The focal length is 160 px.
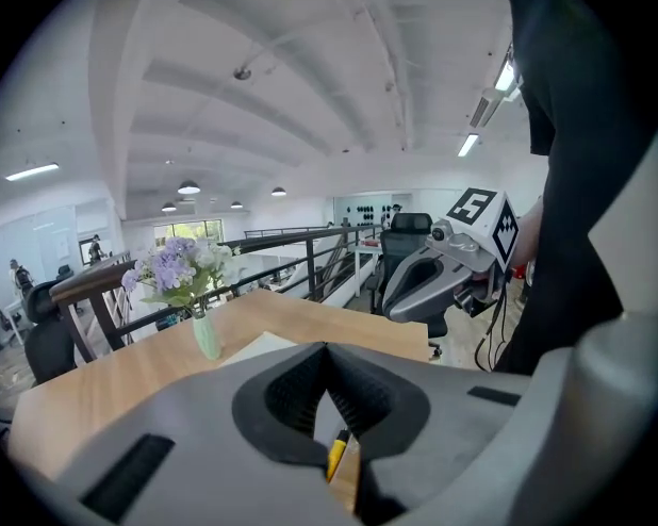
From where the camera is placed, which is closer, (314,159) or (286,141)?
(286,141)

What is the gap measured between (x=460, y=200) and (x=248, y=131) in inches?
184.43

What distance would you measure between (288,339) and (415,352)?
14.00 inches

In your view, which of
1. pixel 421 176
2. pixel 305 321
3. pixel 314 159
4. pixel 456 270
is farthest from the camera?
pixel 314 159

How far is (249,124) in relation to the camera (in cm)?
274.2

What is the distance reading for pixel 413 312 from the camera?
0.163 meters

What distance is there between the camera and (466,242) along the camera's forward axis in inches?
6.04

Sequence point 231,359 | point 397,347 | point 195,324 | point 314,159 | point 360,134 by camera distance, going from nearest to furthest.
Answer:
point 231,359
point 195,324
point 397,347
point 360,134
point 314,159

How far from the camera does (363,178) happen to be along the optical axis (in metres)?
4.955

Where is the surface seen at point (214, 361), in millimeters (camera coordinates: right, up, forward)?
(-298, -258, 324)

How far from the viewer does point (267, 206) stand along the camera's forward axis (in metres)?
6.174

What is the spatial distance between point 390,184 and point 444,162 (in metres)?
1.824

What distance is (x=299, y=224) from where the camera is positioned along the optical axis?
20.720 feet

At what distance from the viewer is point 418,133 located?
119.99 inches

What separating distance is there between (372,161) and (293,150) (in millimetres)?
2549

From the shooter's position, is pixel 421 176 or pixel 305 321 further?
pixel 421 176

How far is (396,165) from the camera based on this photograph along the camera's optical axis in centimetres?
440.3

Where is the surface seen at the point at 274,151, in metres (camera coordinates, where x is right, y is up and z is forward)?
(-1.666, 3.449, 4.243)

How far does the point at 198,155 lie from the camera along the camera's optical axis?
9.941 ft

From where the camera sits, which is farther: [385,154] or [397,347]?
[385,154]

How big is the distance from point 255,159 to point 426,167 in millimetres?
5277

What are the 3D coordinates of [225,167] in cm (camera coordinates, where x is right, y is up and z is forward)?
(-320.8, 299.9, 405.5)

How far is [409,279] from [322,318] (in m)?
0.408
